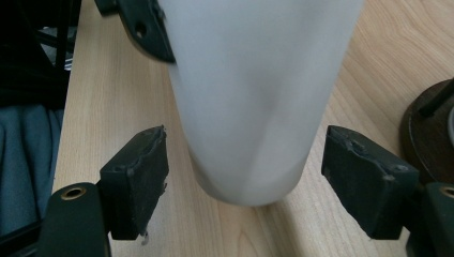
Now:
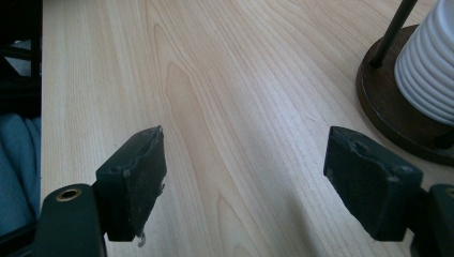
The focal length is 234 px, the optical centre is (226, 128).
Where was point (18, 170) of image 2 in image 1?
[32, 165]
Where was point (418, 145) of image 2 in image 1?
out of view
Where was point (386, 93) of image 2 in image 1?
[436, 147]
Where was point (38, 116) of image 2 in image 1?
[61, 110]
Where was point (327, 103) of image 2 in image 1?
hidden
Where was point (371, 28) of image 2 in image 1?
[419, 72]
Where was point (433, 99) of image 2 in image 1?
out of view
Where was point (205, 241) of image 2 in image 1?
out of view
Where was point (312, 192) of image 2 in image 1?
[343, 244]
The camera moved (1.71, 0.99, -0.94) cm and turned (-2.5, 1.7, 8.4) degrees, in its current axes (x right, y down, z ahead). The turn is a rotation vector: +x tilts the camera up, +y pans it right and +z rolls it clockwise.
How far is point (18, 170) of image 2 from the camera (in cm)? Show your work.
Same point in image 1: (32, 165)
Lens distortion: small
Without the rotation = (32, 165) rotated by (2.5, -1.7, -8.4) degrees = (29, 184)
Parallax in y = 184 - 170 = 14 px
Pixels from centre = 184 - 128 = 56 px
Depth = (focal length * move down - pixels from centre * move ahead) / parallax = (234 * 0.99 - 56 * (-0.94)) / 14 = (231.66 - (-52.64)) / 14 = 284.3 / 14 = 20.3 cm
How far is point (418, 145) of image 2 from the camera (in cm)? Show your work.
Same point in image 1: out of view, so can't triangulate
Depth by eye ~ 13.5 cm
